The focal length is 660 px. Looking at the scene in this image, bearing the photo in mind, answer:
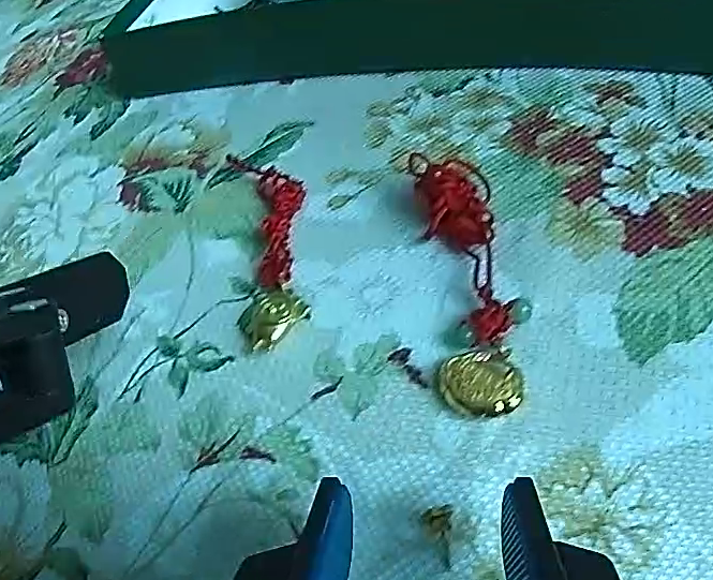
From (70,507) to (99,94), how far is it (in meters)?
0.22

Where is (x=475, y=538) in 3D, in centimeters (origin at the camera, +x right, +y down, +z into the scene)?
(2.5, 5.4, 13.4)

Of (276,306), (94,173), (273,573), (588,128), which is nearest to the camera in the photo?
(273,573)

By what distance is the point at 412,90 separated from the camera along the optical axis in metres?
0.24

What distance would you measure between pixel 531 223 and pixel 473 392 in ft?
0.19

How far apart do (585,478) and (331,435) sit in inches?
2.43

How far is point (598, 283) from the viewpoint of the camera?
166mm

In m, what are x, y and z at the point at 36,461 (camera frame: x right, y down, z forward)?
(-0.098, 0.049, 0.179)

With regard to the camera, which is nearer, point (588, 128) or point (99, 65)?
point (588, 128)

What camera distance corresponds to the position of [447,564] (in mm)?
132

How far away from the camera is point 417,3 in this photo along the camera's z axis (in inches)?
8.60

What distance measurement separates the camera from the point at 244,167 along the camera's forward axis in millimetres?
225

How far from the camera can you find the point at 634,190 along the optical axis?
18.3 centimetres

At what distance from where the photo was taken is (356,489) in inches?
5.86

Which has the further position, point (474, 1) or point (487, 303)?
point (474, 1)

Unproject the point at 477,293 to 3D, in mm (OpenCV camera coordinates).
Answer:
(31, 1, 167)

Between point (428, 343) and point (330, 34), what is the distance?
0.13m

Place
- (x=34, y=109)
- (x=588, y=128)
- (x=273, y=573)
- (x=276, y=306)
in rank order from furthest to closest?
(x=34, y=109)
(x=588, y=128)
(x=276, y=306)
(x=273, y=573)

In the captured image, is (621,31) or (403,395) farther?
(621,31)

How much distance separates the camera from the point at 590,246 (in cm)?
17.4

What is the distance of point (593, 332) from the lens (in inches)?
6.21

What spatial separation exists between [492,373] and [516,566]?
0.194 ft

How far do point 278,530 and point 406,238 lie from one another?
90mm
